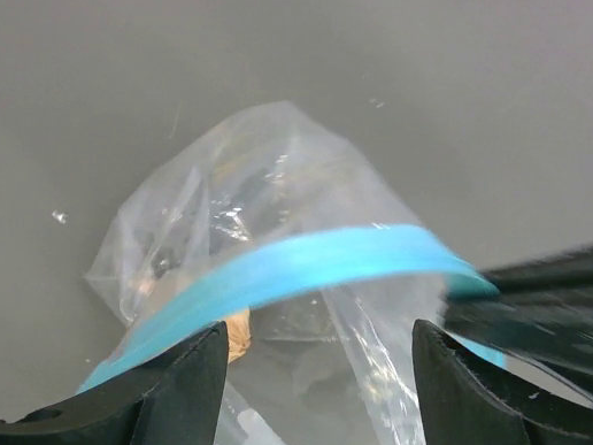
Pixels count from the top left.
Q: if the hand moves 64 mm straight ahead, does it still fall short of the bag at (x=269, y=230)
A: yes
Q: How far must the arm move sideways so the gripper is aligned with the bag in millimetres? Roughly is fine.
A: left 26 mm
